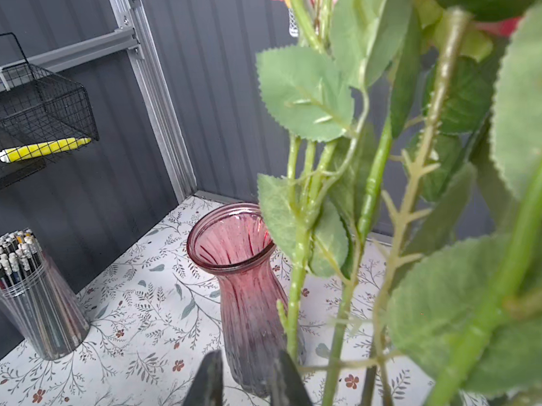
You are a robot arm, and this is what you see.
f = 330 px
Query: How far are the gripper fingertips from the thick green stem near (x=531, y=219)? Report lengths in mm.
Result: 78 millimetres
